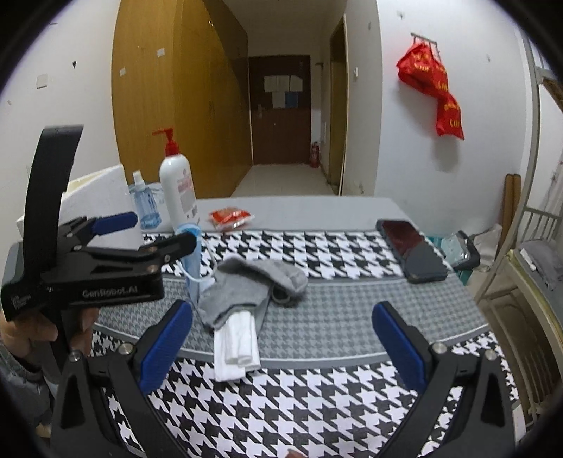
**Estimate how far from the lens the surface at (286, 174) is.**
126.0 inches

**I'd like the distance from the camera to the surface at (225, 414).**
5.3 inches

**Am I right that the surface at (423, 109) is closer to the camera than the surface at (336, 298), or not? (Y/N)**
N

**the depth at the surface at (344, 76)?**
77.4 inches

**How far off is the surface at (225, 279) from whoever took this picture?**
9.6 inches

